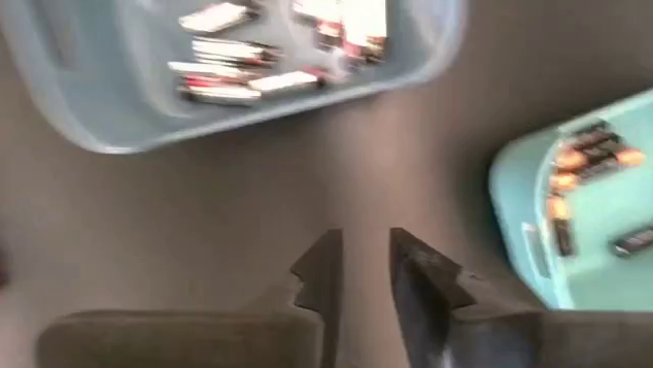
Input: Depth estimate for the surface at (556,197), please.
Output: 251 millimetres.
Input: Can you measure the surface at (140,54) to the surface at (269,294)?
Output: 233 millimetres.
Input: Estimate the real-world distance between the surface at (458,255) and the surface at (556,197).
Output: 85 millimetres.
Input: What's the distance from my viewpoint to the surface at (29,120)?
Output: 235 millimetres.
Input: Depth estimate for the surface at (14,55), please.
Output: 230 millimetres.
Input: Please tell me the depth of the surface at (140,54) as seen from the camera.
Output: 232 millimetres.
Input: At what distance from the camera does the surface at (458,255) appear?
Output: 260 millimetres.
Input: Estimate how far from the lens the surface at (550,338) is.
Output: 36 millimetres.
